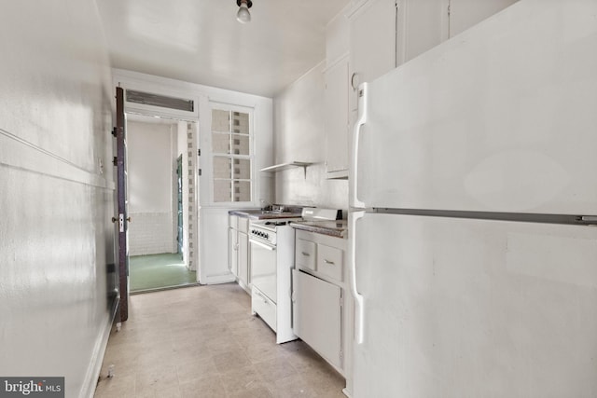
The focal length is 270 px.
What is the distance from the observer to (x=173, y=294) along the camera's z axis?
330cm

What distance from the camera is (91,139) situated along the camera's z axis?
6.15 ft

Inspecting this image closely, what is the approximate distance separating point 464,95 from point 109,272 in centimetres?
303

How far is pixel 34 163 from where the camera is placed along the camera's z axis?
89cm

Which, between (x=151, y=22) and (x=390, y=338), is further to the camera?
(x=151, y=22)

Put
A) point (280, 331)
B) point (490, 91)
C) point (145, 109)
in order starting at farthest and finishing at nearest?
point (145, 109)
point (280, 331)
point (490, 91)

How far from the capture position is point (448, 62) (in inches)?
31.4

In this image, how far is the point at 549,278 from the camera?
1.94 feet

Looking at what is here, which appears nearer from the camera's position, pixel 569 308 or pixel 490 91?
pixel 569 308

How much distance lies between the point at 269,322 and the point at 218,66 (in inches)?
108

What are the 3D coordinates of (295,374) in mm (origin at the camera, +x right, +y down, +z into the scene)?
(-22, 1168, 1809)

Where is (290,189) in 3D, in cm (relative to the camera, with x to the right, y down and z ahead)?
(-11, -12, 361)

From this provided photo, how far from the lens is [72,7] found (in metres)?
1.42

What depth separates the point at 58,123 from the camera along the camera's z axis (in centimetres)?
116

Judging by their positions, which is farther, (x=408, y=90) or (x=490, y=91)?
(x=408, y=90)

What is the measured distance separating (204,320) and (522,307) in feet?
8.47

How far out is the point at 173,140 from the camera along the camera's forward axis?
221 inches

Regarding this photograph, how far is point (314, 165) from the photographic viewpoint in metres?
3.10

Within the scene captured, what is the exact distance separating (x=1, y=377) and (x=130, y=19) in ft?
8.47

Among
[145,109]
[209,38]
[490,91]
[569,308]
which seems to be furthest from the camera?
[145,109]

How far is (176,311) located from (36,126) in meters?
2.35

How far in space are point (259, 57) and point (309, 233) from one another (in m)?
2.04

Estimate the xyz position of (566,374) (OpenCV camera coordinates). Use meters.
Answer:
(0.56, 0.37, 0.57)
